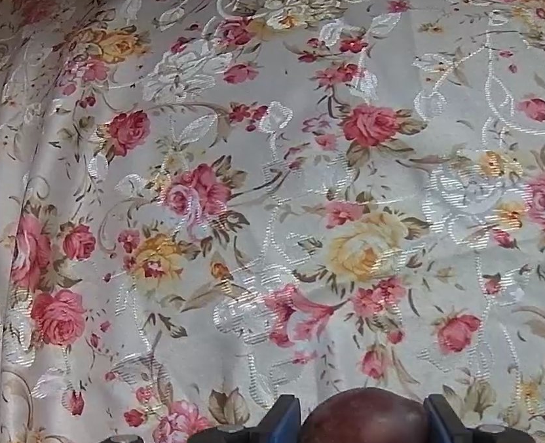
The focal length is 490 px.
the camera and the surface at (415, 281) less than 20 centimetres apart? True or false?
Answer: true
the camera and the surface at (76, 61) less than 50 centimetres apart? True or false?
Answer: true
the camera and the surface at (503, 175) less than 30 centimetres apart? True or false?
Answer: true
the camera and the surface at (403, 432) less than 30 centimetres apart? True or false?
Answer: true
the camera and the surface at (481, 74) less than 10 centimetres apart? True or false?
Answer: false
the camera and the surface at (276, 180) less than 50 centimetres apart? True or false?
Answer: true
